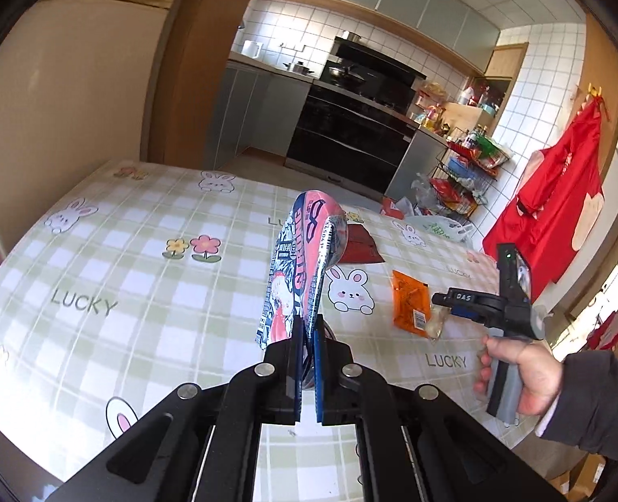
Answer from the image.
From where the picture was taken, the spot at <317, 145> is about 193 cm away.
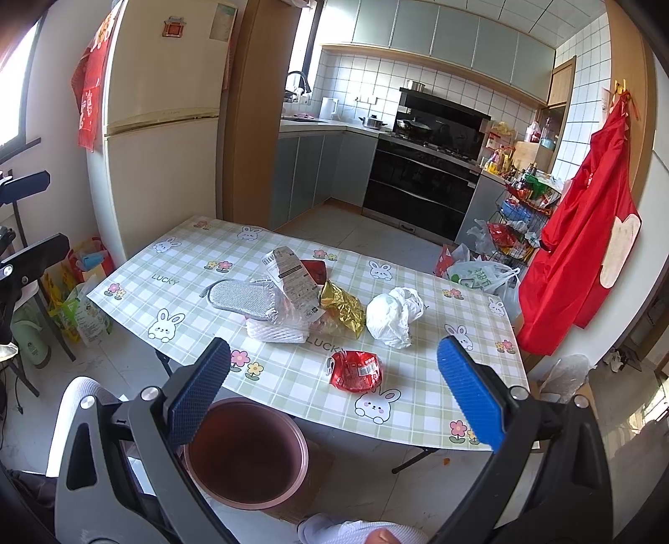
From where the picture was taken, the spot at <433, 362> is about 54 cm away.
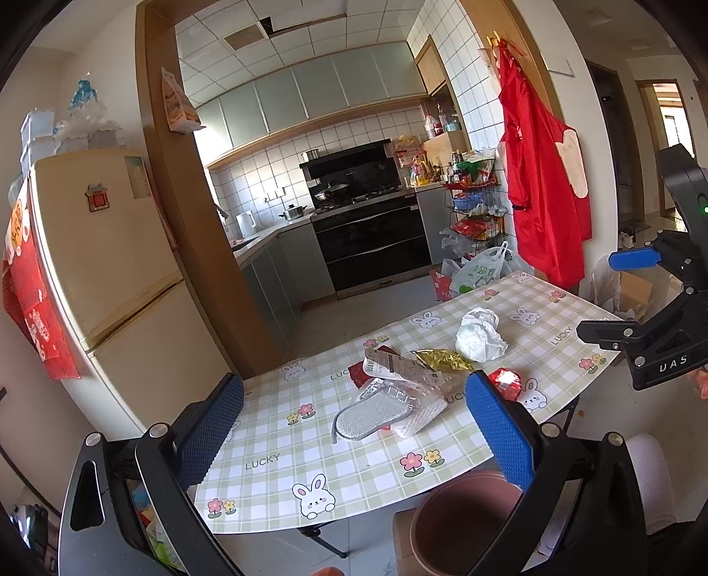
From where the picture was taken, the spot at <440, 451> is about 44 cm away.
